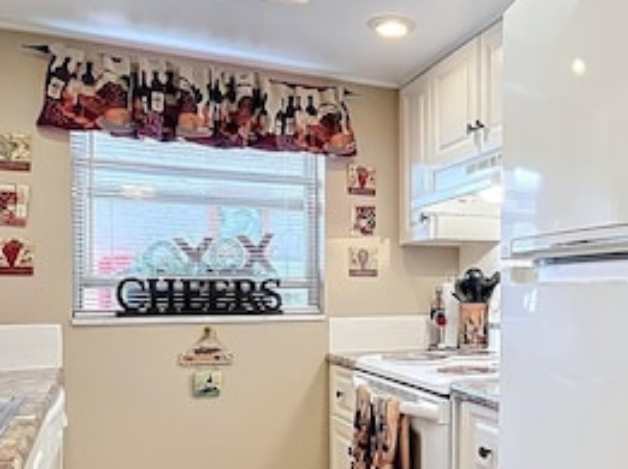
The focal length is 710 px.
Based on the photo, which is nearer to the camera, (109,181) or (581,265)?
(581,265)

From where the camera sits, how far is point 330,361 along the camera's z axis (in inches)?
125

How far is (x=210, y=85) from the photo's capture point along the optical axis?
3205 millimetres

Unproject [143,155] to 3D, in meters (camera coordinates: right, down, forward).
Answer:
(-0.65, -0.30, 3.22)

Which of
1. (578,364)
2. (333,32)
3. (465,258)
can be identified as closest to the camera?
(578,364)

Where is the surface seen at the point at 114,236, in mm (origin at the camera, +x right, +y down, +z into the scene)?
(-759, 34, 3164)

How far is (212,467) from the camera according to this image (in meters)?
3.06

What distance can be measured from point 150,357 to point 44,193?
28.4 inches

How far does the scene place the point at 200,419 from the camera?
3.08m

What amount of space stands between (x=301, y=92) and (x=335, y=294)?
0.89 m

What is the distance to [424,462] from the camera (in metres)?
2.04

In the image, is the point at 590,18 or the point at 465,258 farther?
the point at 465,258

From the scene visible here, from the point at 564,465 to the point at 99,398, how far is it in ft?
7.41

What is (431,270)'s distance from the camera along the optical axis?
340 cm

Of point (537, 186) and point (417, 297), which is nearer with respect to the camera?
point (537, 186)

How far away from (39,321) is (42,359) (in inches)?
5.7

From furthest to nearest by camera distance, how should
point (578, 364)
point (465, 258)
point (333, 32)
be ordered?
point (465, 258)
point (333, 32)
point (578, 364)

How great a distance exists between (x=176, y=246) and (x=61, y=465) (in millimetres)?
972

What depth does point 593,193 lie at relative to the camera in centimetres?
109

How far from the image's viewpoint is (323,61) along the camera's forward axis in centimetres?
316

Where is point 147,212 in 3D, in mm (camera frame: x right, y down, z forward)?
(-639, -65, 3213)

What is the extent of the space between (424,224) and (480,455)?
4.94ft

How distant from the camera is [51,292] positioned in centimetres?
302
